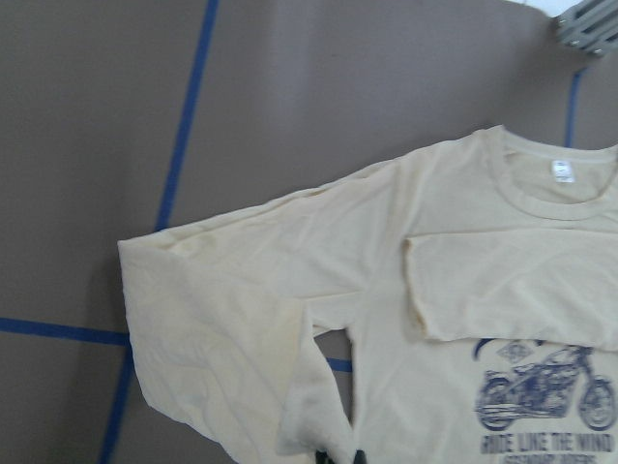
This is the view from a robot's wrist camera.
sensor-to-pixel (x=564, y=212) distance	509 millimetres
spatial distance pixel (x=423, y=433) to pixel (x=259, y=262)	228 millimetres
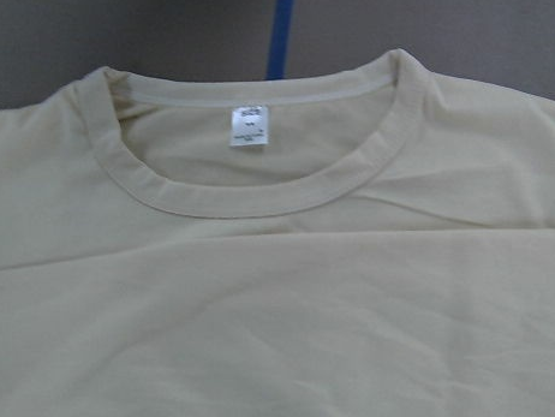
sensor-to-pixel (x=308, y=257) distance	294 millimetres
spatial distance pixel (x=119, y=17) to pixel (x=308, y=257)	187 millimetres
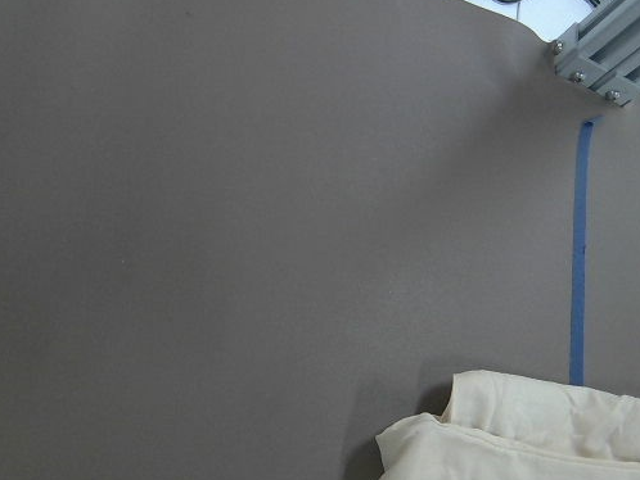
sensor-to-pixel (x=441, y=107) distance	384 millimetres
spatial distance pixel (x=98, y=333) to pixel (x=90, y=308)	11 millimetres
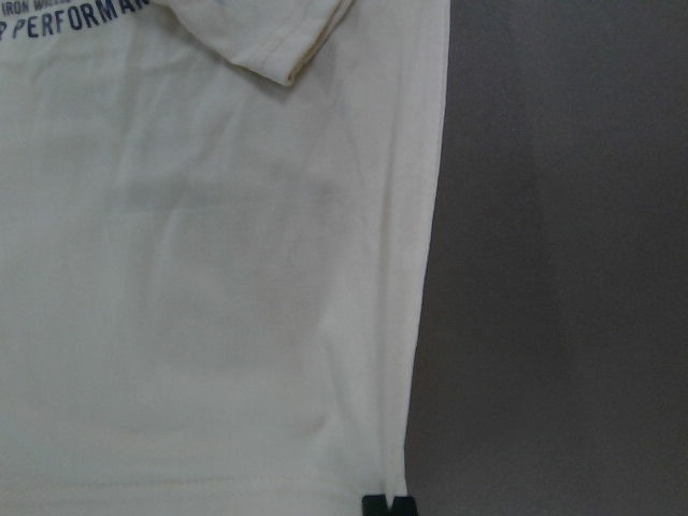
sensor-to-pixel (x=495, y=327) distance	211 millimetres
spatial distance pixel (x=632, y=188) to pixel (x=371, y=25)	129 millimetres
